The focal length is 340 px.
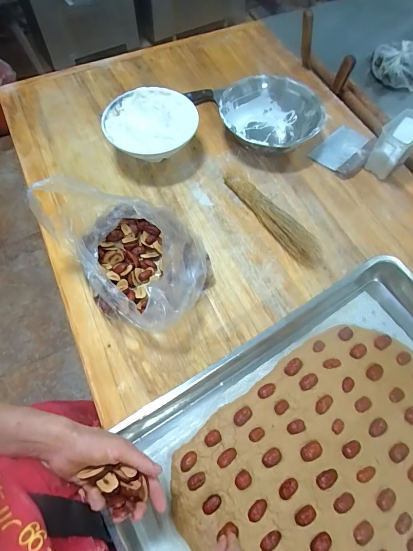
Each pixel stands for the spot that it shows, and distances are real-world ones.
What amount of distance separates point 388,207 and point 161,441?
2.118 ft

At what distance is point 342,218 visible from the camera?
710 millimetres

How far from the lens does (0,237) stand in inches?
69.22

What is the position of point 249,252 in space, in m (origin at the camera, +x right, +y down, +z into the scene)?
(0.086, -0.045, 0.671)

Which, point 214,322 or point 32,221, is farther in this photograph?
point 32,221

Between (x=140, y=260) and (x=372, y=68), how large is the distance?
0.858m

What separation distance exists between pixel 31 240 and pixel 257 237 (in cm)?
141.5

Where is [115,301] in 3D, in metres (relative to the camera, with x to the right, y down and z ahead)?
(-0.151, 0.043, 0.556)

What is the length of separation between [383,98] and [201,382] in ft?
3.171

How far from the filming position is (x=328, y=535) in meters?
0.436

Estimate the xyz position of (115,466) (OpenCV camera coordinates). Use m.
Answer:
(-0.106, 0.221, 0.390)

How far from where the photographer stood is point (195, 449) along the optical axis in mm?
489

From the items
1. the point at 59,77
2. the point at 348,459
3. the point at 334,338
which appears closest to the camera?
the point at 348,459

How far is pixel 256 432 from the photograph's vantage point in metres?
0.494

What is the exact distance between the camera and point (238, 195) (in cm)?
70.4

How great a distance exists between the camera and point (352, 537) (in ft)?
1.431

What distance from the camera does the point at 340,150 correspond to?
2.581 ft

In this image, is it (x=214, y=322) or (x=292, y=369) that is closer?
(x=292, y=369)

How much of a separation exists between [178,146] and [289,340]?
1.455 ft

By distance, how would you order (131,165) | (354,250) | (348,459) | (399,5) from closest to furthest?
(348,459) < (354,250) < (131,165) < (399,5)

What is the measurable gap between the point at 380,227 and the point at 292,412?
432 millimetres

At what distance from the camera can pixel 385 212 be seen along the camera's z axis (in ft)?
2.365

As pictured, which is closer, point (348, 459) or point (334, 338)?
point (348, 459)
